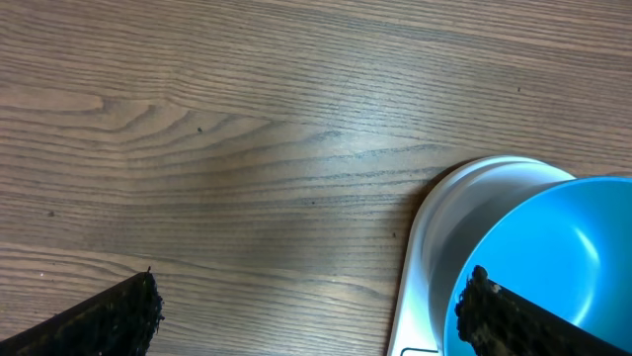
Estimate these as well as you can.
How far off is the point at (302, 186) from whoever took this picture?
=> 0.260 meters
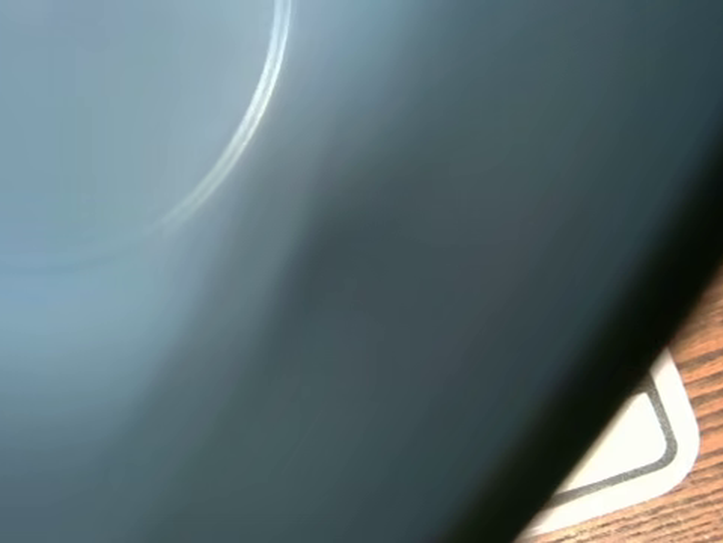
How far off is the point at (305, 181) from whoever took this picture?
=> 0.114 meters
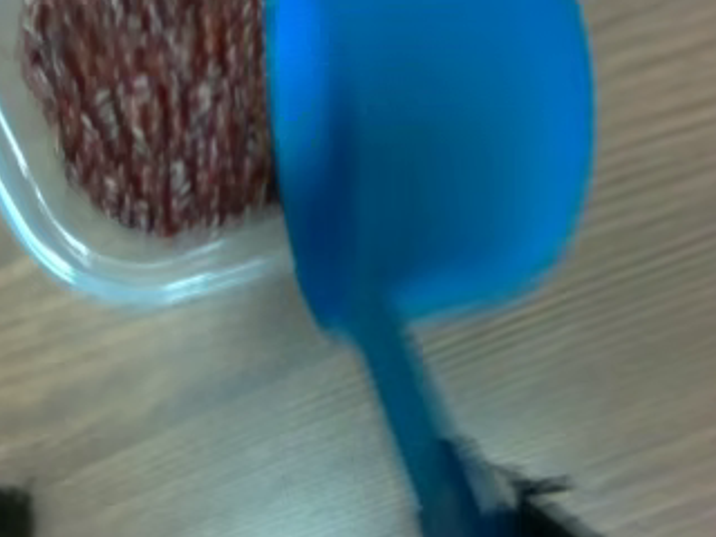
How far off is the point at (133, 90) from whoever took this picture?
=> 0.209 meters
